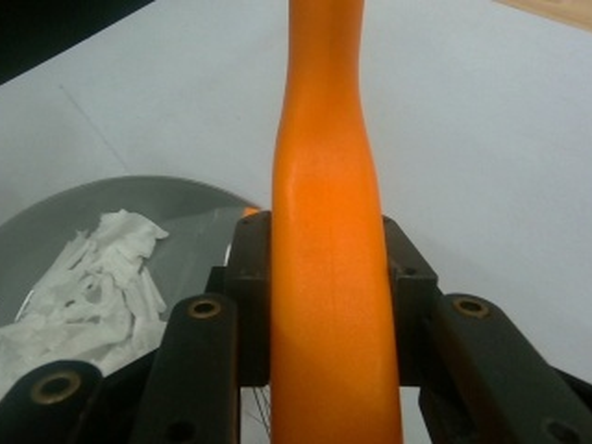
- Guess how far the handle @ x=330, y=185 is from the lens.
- 8.6 cm
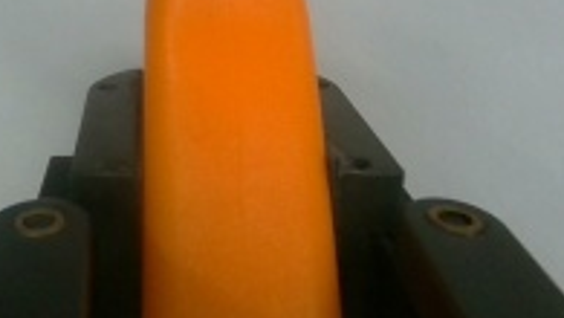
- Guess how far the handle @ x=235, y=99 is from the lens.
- 8.1 cm
